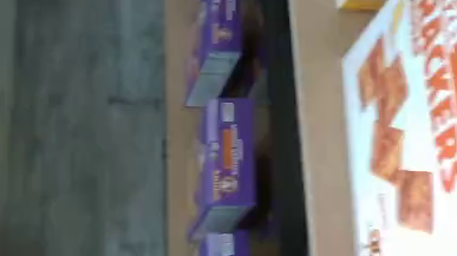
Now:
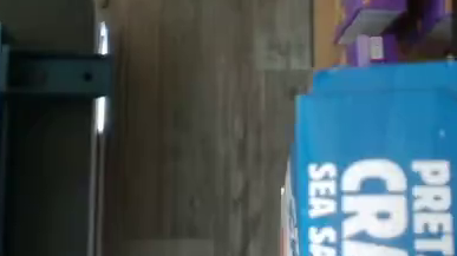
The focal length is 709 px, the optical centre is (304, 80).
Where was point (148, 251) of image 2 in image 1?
out of view
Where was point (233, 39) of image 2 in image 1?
[83, 241]
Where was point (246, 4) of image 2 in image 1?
[97, 203]
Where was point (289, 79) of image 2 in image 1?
out of view
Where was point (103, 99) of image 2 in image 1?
out of view
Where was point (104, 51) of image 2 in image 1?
out of view
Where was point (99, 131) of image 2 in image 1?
out of view
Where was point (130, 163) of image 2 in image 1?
out of view
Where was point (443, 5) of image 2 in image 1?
hidden
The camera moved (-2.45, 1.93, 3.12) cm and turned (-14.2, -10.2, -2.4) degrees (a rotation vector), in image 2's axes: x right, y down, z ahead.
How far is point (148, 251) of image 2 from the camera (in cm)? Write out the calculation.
Same point in image 1: out of view, so can't triangulate
Depth by eye: about 98.6 cm
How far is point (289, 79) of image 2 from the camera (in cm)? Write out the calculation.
Same point in image 1: out of view, so can't triangulate
Depth by eye: about 105.8 cm
